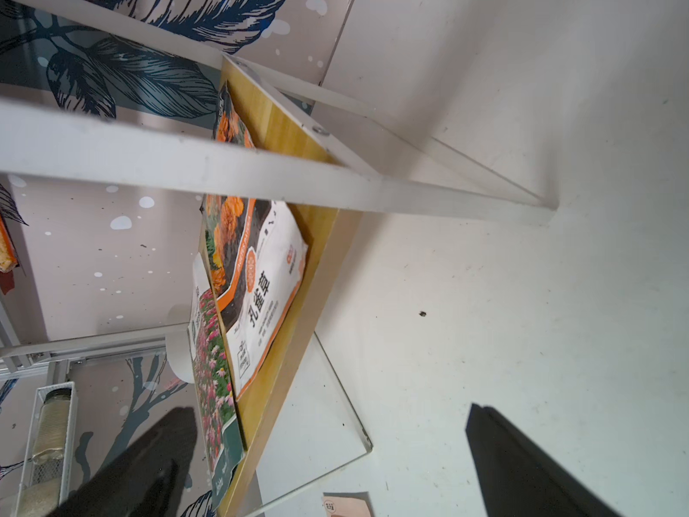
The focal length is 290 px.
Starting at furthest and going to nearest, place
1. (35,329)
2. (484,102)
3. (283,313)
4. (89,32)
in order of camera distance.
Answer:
(35,329) → (89,32) → (484,102) → (283,313)

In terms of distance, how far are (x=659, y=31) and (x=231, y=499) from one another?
0.36m

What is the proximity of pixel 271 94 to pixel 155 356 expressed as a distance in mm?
778

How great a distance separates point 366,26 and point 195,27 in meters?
0.22

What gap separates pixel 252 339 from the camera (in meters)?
0.16

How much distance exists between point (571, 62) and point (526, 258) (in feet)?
0.38

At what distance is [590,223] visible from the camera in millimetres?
178

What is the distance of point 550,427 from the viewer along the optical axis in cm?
19.4

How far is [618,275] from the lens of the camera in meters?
0.17

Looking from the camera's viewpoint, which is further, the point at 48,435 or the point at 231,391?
the point at 48,435

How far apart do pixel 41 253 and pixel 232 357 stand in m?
0.53

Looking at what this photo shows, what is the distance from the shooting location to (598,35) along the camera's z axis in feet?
0.57

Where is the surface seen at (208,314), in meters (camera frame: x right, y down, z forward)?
(-0.112, 0.043, 0.232)

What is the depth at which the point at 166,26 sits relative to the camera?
0.34 meters

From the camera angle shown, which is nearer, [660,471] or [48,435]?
[660,471]

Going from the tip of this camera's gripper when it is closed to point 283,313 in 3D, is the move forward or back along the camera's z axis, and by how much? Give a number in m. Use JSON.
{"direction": "forward", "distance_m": 0.033}

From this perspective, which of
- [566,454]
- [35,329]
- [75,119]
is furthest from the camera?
[35,329]

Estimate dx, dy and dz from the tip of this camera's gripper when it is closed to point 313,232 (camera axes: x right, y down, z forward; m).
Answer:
(-0.007, -0.059, 0.015)

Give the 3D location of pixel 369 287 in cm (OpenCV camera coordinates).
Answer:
(2.7, 2.9, 32.6)

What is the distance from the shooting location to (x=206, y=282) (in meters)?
0.24

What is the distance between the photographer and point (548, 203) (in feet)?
0.64

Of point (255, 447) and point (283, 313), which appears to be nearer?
point (283, 313)

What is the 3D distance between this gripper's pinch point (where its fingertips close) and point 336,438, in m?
0.32

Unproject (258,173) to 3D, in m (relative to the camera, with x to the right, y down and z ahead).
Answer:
(-0.023, -0.021, 0.077)

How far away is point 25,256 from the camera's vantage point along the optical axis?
1.503ft

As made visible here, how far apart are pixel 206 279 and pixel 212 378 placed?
0.244 feet

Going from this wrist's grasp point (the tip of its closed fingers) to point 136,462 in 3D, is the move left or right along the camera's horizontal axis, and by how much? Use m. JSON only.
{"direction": "left", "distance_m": 0.047}
